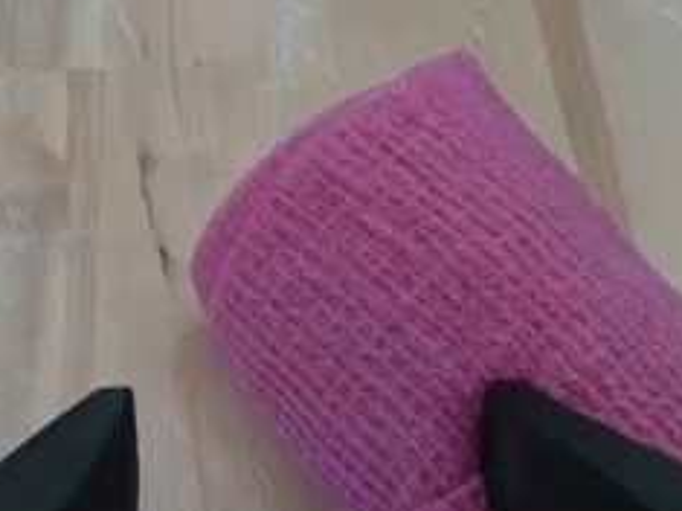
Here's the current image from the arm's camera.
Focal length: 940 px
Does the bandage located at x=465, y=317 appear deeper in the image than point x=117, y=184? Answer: no
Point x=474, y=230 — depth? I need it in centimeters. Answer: Point x=474, y=230 lies at roughly 11.5 centimeters from the camera.
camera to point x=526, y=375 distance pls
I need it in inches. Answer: The camera sees point x=526, y=375 at a depth of 4.4 inches.
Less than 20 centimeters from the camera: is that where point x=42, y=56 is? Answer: yes
